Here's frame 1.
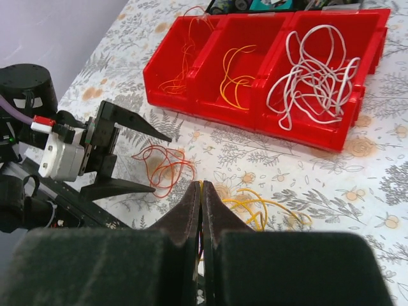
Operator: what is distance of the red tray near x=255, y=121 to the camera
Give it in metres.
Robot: 0.363 meters
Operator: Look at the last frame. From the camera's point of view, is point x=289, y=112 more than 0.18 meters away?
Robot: yep
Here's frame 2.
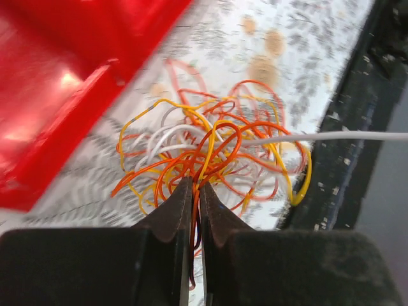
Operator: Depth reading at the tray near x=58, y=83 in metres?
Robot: 0.182 meters
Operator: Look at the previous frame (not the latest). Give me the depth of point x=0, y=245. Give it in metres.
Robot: 0.568 meters
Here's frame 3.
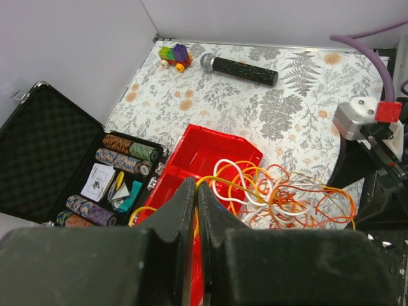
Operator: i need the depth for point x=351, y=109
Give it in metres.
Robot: 0.262 meters
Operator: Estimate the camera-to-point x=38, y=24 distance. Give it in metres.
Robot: 0.569 meters
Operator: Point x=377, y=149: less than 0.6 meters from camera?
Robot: yep
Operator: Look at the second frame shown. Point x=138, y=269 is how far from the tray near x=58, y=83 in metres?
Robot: 0.187 meters
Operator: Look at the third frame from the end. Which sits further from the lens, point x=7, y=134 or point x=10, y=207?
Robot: point x=10, y=207
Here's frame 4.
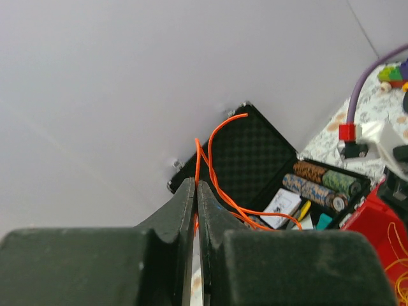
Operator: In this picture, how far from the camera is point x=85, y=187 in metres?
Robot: 0.582 meters
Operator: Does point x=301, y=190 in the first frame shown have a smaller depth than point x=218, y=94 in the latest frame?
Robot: yep
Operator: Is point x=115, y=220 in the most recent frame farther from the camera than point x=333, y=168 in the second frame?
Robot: yep
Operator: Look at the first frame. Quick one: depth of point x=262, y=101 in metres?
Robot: 0.343 meters
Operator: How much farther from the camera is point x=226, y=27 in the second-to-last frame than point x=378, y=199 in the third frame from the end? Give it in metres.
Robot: 0.389 meters
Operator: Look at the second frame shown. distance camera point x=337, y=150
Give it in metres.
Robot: 0.344 meters
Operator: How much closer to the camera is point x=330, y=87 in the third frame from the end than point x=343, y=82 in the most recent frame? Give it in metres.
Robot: 0.418 meters
